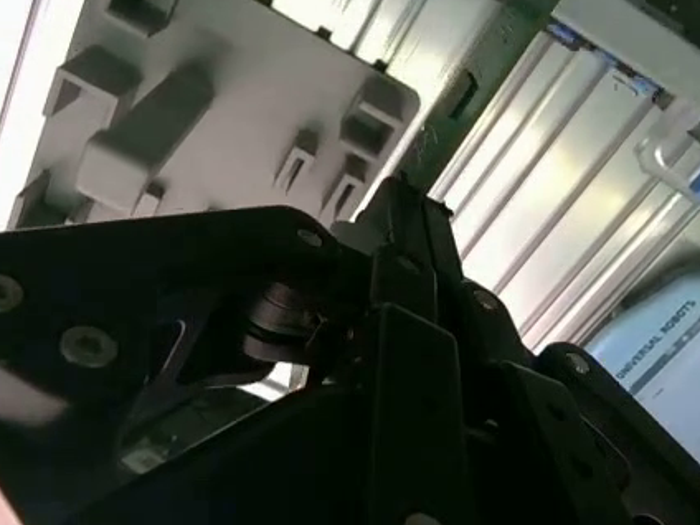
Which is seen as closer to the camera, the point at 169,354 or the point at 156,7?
the point at 169,354

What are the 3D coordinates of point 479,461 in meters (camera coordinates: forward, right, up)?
(0.093, 0.019, -0.028)

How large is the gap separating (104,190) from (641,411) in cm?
25.2

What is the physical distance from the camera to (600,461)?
0.088m

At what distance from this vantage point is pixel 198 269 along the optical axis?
96 mm

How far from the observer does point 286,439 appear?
3.05 inches

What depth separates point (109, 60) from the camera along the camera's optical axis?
403mm

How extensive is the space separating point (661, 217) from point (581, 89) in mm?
113

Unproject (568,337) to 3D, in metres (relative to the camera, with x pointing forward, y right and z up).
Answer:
(0.508, 0.171, -0.059)

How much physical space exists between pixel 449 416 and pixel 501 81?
105 mm

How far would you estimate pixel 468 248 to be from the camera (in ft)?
1.548

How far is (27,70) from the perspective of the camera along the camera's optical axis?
41.9 cm

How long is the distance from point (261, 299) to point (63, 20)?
0.367 meters

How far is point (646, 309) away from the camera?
45.2 centimetres

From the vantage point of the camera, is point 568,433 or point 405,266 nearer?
point 568,433

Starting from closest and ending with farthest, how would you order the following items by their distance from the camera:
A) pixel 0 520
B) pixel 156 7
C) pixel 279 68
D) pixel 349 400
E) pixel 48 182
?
pixel 0 520, pixel 349 400, pixel 156 7, pixel 279 68, pixel 48 182

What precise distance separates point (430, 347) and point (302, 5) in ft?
1.111

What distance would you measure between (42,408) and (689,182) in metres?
0.284

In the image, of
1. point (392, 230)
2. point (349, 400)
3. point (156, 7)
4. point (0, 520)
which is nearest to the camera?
point (0, 520)

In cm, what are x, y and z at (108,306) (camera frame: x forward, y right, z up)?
(8.2, -3.0, -0.5)

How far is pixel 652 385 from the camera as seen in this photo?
48.8cm

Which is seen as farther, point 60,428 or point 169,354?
point 169,354

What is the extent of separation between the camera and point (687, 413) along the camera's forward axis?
0.503 m
